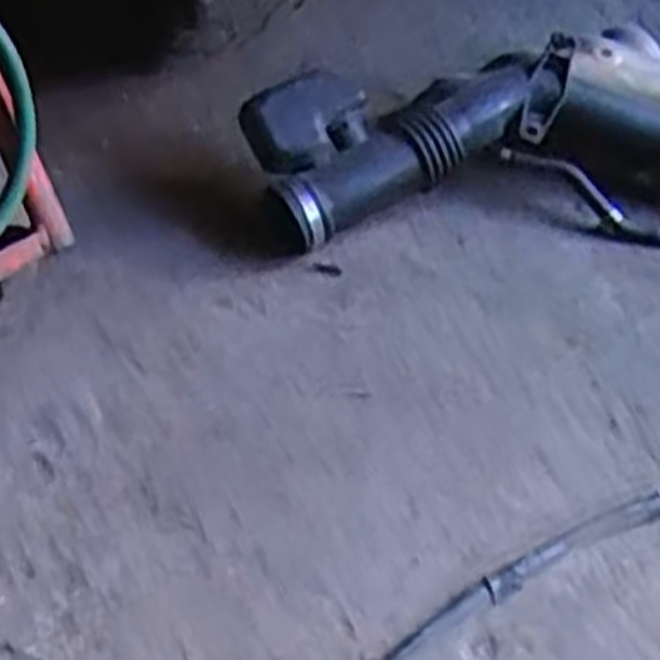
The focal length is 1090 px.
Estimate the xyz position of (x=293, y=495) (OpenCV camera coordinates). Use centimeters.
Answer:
(-3.1, 13.7, 92.1)

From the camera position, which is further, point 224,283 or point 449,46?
point 449,46

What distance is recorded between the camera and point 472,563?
0.876 meters

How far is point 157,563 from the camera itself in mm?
874

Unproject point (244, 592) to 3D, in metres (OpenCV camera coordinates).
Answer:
(-0.066, 0.203, 0.861)

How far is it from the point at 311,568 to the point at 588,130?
0.573 metres

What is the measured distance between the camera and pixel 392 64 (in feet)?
4.679

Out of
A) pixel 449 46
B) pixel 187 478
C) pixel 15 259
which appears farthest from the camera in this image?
pixel 449 46

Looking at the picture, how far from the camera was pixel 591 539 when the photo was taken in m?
0.888

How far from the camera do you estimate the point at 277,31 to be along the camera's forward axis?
4.095ft

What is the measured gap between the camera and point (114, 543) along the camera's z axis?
895 millimetres

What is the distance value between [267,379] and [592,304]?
0.331 meters

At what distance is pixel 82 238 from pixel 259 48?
322 mm

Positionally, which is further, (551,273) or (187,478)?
(551,273)

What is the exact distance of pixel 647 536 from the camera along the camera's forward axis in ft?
2.934

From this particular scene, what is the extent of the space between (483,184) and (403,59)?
345 mm

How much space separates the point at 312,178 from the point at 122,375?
0.298m

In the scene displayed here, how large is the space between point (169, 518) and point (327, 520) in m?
0.130

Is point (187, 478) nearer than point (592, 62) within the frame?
Yes

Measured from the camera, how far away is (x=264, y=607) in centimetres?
85.0

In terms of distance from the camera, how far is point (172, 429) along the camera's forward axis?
0.972 m

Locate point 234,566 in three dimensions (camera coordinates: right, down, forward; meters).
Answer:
(-0.076, 0.186, 0.875)

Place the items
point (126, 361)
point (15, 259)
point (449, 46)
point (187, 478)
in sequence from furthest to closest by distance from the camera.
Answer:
1. point (449, 46)
2. point (126, 361)
3. point (187, 478)
4. point (15, 259)
